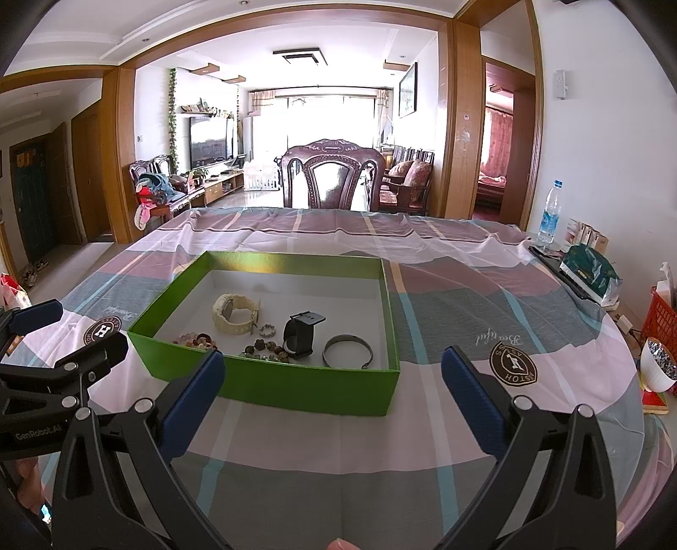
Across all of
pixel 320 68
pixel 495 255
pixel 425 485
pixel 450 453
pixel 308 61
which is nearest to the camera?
pixel 425 485

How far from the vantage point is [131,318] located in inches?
12.90

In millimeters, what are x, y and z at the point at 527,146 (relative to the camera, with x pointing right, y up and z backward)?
(2258, 1513, -2146)

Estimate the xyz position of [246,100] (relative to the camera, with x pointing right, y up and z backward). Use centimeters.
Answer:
(-203.2, 399.8, -475.1)

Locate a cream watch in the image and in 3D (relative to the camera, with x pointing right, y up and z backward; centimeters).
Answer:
(235, 315), at (-14.2, -5.8, -35.1)

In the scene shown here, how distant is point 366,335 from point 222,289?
245mm

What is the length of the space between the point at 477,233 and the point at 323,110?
5.50 metres

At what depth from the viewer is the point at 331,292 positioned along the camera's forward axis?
0.40 m

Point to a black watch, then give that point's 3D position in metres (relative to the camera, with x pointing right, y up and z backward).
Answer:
(301, 336), at (-0.034, -0.061, -0.254)

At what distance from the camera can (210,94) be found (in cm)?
349.3

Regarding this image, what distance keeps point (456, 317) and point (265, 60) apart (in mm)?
4699

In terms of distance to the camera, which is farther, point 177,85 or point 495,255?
point 177,85

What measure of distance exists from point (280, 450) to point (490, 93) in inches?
229.21

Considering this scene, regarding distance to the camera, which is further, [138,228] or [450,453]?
[138,228]

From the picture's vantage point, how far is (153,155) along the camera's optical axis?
105.90 inches

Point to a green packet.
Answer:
[588,273]

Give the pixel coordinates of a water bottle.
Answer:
(549,216)

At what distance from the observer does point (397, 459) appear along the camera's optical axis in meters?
0.18

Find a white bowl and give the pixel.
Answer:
(654, 368)

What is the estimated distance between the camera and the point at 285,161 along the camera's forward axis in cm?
104.9

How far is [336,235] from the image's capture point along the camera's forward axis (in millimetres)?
638

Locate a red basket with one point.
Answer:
(662, 324)

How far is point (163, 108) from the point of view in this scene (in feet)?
8.46
